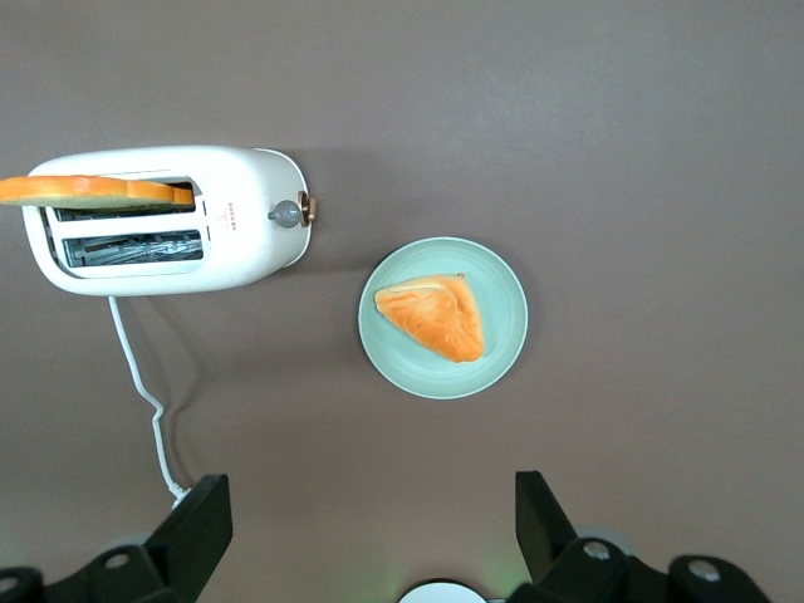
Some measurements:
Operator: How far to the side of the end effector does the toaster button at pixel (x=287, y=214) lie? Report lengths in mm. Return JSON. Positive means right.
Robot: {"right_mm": -96}
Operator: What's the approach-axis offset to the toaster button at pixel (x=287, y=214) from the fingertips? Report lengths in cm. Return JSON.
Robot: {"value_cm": 28.0}
